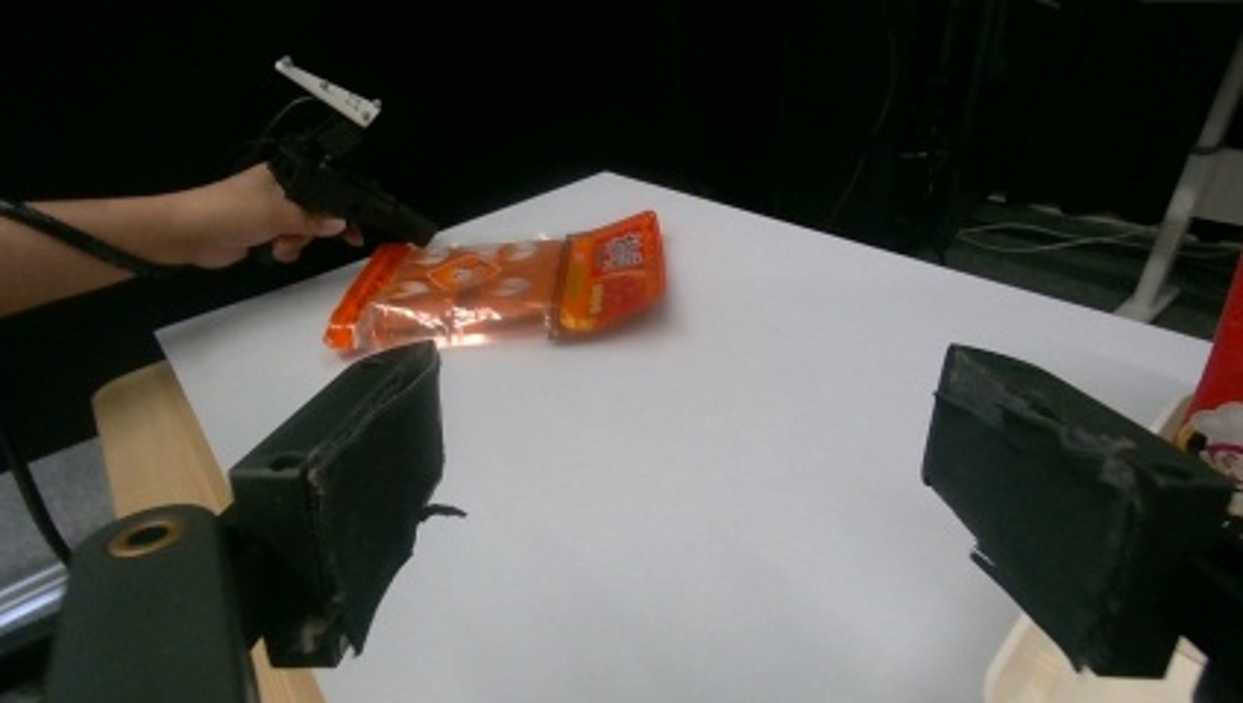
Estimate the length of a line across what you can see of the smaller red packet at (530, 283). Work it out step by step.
Real span ≈ 26.0 cm
Edge pixels: (334, 308), (663, 267)
Span in pixels = √((663 - 334)² + (308 - 267)²) = 332 px
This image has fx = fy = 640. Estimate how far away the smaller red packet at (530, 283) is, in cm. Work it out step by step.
Depth = focal length × real span / span in pixels = 640 × 26.0 / 332 = 50.1 cm
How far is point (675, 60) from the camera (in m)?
1.540
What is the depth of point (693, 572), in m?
0.289
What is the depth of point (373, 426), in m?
0.075
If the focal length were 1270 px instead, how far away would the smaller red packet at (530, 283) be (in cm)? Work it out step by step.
Depth = focal length × real span / span in pixels = 1270 × 26.0 / 332 = 99.5 cm
